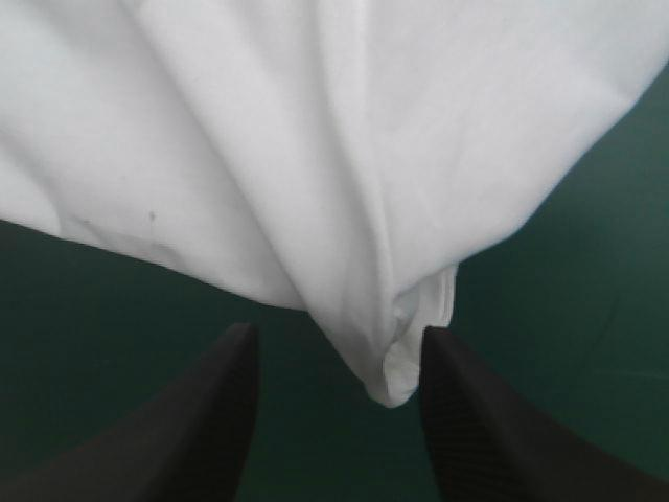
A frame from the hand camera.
Using the gripper's own axes, the move from the fingertips to the T-shirt at x=315, y=135 is 0.7 centimetres left, 4.4 centimetres up and 5.1 centimetres forward.
